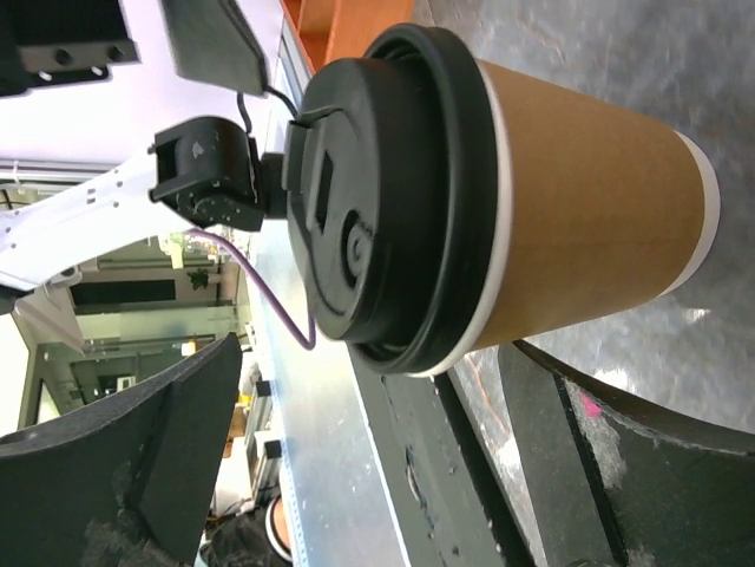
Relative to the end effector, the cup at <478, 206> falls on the right.
